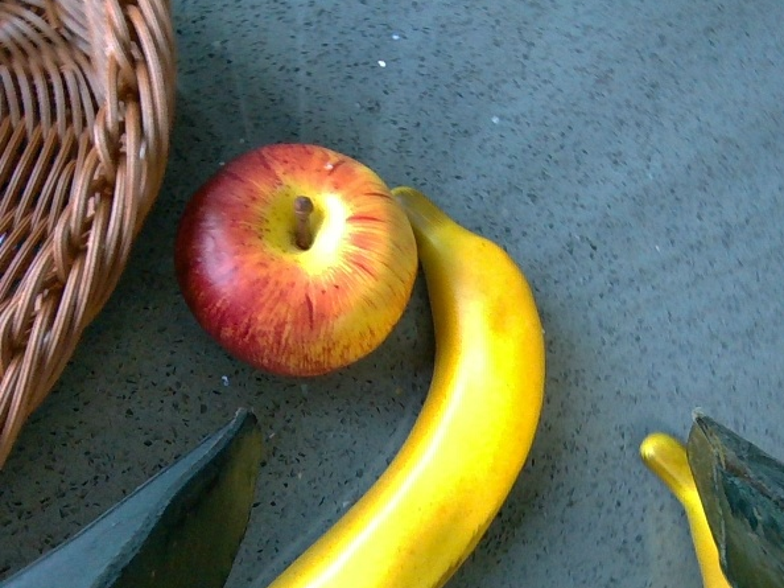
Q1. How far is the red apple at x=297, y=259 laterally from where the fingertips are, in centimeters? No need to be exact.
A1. left 4 centimeters

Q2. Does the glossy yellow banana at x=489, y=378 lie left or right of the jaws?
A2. right

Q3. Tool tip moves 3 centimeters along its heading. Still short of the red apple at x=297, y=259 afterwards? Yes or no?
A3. yes

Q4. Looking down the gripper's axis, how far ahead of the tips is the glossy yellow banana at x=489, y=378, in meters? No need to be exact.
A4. roughly 0.06 meters

